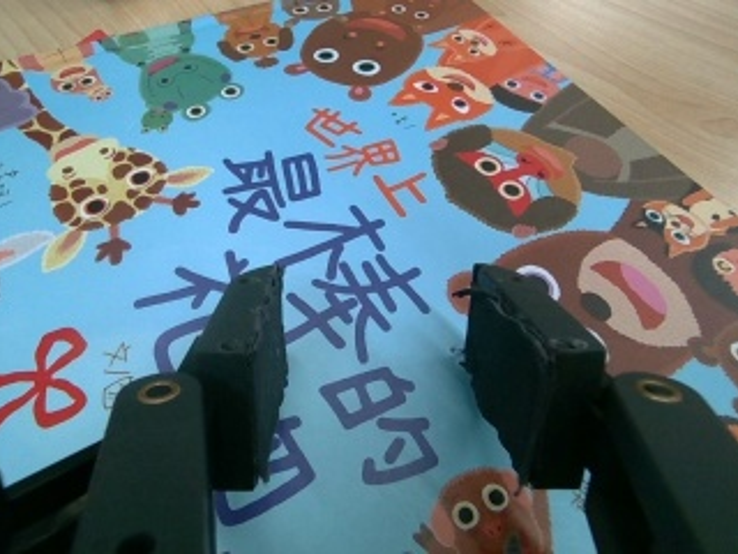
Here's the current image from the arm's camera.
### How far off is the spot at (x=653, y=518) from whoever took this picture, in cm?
5.4cm

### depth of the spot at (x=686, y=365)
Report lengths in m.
0.114m

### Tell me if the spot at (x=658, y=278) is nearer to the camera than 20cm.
yes

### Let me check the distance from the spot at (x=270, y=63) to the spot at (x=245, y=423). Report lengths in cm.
14.3cm

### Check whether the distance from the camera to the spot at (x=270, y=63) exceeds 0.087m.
yes

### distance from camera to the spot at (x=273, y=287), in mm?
88mm

